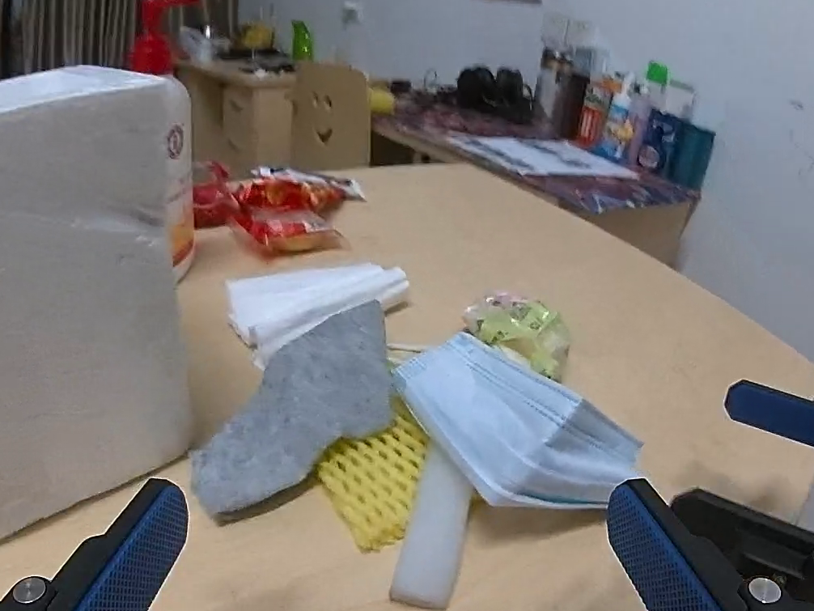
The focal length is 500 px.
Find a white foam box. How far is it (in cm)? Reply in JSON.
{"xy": [22, 381], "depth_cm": 13.0}
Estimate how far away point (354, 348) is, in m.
0.24
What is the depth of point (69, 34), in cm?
222.4
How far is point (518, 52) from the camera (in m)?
1.24
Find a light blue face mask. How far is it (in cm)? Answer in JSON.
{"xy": [530, 443], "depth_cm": 16.5}
